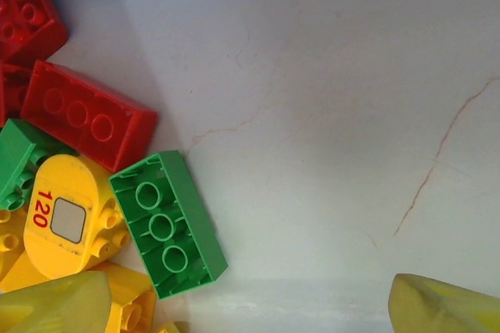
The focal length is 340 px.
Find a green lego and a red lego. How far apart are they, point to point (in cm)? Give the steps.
Green lego: pixel (170, 224), depth ≈ 16.2 cm
Red lego: pixel (106, 125), depth ≈ 16.1 cm
Difference in the image plane ≈ 5.6 cm
Depth difference = 16.2 - 16.1 = 0.1 cm
Total distance = √(difference in the image plane² + depth difference²) = √(5.6² + 0.1²) = 5.6 cm
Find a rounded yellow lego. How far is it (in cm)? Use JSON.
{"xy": [76, 226], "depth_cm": 15.8}
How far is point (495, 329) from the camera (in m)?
0.072
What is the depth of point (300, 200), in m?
0.158
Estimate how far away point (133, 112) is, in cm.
15.5
